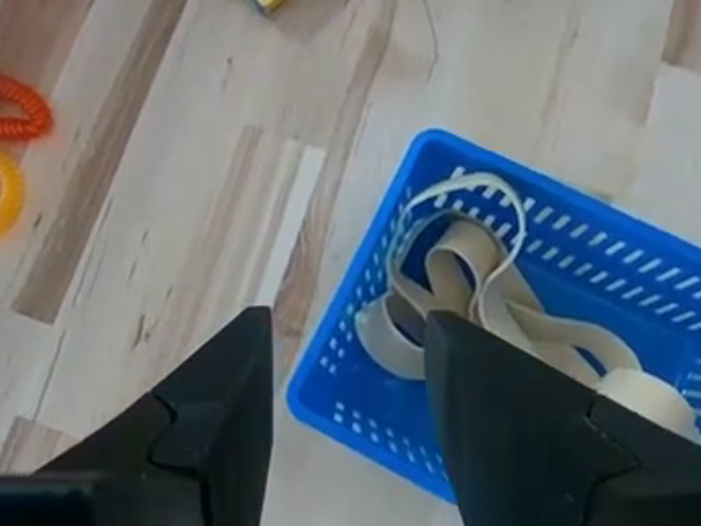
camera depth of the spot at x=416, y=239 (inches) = 10
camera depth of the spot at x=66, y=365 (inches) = 11
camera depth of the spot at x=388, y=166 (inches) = 12
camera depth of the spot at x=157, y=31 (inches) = 12
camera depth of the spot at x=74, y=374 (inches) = 11
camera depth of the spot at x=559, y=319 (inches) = 11
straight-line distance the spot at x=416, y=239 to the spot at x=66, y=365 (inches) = 6
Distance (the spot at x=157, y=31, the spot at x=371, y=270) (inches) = 6
